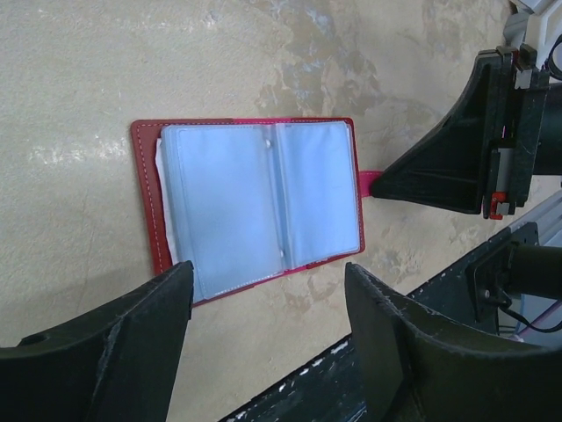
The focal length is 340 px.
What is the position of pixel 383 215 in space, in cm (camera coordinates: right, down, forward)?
(8.4, 0.2, 29.7)

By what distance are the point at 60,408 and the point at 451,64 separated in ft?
1.355

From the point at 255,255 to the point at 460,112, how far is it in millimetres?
156

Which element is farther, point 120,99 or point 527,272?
point 527,272

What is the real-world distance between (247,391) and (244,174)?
13.9cm

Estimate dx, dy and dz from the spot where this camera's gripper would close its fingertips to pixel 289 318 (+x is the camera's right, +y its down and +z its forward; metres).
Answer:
(0.010, 0.048, 0.090)

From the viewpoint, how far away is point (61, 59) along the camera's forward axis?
15.4 cm

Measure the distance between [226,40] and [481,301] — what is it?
384 mm

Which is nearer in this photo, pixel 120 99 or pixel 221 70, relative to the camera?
pixel 120 99

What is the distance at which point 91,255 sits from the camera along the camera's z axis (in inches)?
6.44

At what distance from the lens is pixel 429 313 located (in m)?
0.092

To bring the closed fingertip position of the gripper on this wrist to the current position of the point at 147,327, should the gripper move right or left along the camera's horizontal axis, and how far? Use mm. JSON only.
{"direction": "left", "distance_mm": 31}

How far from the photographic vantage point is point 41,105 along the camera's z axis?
0.150 metres

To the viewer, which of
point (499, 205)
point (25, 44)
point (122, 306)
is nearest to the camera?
point (122, 306)

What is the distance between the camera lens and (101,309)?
92 mm

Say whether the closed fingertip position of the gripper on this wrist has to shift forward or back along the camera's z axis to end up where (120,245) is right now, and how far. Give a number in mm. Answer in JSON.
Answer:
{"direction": "forward", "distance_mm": 23}

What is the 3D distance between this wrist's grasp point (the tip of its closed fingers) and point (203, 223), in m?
0.057

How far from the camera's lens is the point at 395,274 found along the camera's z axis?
1.020ft

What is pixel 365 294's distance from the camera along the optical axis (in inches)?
4.39

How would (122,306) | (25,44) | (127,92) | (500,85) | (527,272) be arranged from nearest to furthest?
(122,306)
(25,44)
(127,92)
(500,85)
(527,272)

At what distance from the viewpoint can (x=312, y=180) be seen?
23.1 cm

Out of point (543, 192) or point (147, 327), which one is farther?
point (543, 192)

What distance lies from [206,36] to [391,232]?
21.3 cm

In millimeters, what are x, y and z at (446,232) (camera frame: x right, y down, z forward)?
(170, 20, 363)

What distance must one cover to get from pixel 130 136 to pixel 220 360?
0.454ft

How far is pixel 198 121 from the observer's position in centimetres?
19.3

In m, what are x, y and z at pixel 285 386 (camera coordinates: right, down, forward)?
(-0.001, 0.119, 0.236)
